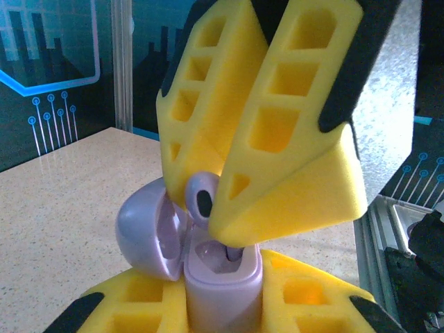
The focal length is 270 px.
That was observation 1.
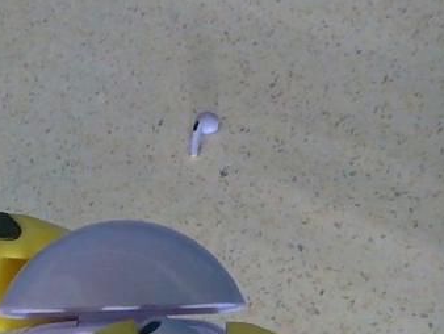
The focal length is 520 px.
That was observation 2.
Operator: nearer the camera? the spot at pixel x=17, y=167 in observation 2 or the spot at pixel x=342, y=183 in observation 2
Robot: the spot at pixel x=342, y=183 in observation 2
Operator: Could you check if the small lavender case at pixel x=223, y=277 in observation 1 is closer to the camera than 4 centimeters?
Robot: no
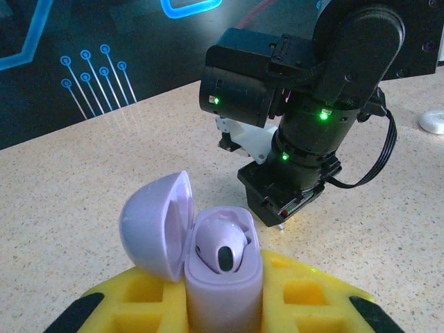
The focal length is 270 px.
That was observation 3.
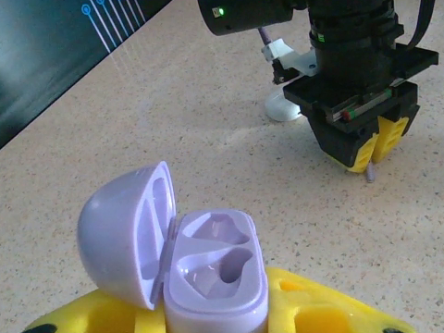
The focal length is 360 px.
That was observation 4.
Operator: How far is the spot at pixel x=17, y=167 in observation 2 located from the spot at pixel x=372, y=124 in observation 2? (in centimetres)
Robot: 26.5 centimeters
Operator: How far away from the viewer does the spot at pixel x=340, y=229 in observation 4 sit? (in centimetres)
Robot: 30.6 centimeters
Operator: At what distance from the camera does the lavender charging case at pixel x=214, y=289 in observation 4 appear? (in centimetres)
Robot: 7.0 centimeters
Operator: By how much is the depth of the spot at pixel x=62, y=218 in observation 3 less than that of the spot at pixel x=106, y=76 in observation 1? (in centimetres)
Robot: 34.8 centimeters
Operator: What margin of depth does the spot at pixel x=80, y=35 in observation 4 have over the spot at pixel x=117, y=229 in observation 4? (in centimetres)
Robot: 54.2 centimeters
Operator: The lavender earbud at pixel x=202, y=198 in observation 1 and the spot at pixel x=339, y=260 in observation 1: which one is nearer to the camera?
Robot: the lavender earbud at pixel x=202, y=198 in observation 1
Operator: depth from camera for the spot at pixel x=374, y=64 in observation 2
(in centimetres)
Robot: 35.9 centimeters
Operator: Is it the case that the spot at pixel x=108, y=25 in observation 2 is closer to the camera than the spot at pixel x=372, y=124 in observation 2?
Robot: no
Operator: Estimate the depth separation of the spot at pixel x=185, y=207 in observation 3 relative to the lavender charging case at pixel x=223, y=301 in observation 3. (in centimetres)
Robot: 2.6 centimeters
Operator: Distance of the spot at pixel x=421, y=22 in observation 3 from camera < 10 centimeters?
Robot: no
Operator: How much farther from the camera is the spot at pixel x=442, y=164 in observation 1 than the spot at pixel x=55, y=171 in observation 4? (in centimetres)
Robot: 13.7 centimeters
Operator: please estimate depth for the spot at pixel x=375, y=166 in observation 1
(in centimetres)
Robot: 6.2 centimeters
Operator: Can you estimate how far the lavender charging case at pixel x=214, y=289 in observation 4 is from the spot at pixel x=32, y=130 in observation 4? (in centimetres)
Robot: 56.7 centimeters
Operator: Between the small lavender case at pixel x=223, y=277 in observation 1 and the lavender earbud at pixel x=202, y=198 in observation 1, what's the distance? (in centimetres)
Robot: 1.9 centimeters
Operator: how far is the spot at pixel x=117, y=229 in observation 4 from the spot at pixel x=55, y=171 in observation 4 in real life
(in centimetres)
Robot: 44.5 centimeters
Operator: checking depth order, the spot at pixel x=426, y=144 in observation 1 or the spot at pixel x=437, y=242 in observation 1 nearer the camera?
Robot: the spot at pixel x=437, y=242 in observation 1
